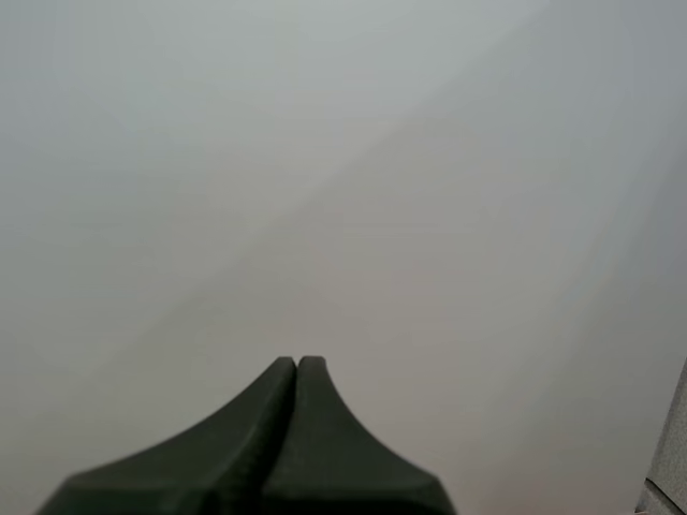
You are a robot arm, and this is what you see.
Q: i need the depth for the point at (452, 188)
A: ~28.0cm
Q: Depth of the point at (320, 225) minus depth of the point at (246, 31)?
A: ~5.2cm
Q: Estimate how far from the lens the point at (491, 219) is.
A: ~29.3cm
